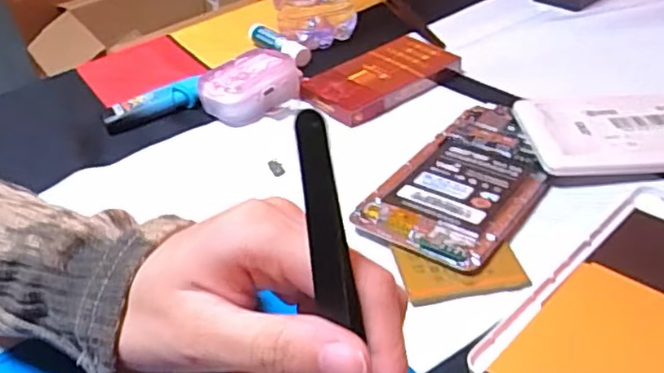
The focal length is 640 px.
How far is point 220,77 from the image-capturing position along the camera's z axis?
431mm

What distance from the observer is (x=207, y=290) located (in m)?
0.191

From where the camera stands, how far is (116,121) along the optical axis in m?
0.437

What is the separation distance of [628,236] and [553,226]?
0.116 feet

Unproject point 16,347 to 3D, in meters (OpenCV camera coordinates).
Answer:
(-0.146, 0.075, 0.285)

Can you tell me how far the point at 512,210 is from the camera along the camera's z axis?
325 millimetres

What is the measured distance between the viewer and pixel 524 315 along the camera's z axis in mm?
281

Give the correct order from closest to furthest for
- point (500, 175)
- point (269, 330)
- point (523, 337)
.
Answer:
1. point (269, 330)
2. point (523, 337)
3. point (500, 175)

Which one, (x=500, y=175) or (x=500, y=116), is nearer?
(x=500, y=175)

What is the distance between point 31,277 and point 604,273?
240 millimetres

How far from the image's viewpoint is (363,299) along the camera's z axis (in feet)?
0.592

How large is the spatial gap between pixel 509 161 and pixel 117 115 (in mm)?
261

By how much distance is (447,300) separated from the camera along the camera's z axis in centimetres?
29.5

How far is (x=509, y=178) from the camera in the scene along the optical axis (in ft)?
1.151

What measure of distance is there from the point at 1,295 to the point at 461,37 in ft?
1.291

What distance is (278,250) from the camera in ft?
0.608

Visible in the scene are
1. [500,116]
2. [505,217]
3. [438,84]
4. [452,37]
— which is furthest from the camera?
[452,37]

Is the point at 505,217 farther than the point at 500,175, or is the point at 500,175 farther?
the point at 500,175

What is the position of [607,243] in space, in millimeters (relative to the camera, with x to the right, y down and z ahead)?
(131, 27, 319)

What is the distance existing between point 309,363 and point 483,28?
1.347ft

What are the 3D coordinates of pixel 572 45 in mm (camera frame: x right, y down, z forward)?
(169, -100, 468)

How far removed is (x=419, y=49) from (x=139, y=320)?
0.327m

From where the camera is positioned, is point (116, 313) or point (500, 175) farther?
point (500, 175)
